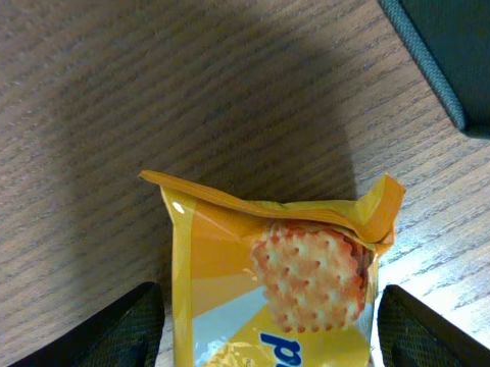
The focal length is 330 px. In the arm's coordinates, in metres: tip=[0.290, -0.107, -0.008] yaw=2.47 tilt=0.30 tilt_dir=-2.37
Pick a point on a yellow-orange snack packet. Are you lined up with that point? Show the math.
Yellow-orange snack packet: pixel (277, 260)
Spot straight below the gripper: (265, 300)
Error right in the picture ≈ 0.002 m
Error up in the picture ≈ 0.020 m
Picture right, in the arm's axes = (cos(yaw), sin(yaw)) = (cos(2.47), sin(2.47)) = (-0.783, 0.622)
Picture up, in the arm's axes = (-sin(yaw), cos(yaw)) = (-0.622, -0.783)
Move = error right * picture right + error up * picture up = 0.002 * (-0.783, 0.622) + 0.020 * (-0.622, -0.783) = (-0.014, -0.014) m
New position = tip + move = (0.290, -0.107) + (-0.014, -0.014) = (0.276, -0.121) m
Distance to move = sqrt((-0.014)^2 + (-0.014)^2) = 0.01980 m
Lined up (within 0.02 m)? 0.01980 < 0.02, so yes
